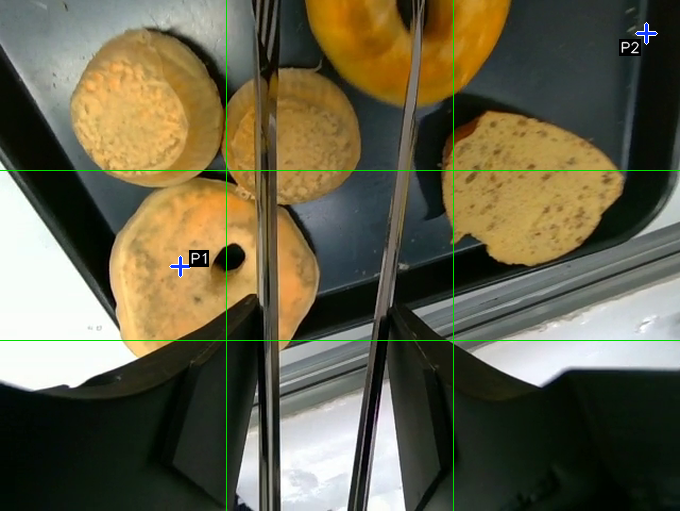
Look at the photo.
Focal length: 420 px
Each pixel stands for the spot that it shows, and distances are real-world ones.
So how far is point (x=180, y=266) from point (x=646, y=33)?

27.6cm

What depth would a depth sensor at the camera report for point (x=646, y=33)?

22.3cm

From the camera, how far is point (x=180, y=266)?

21.0cm

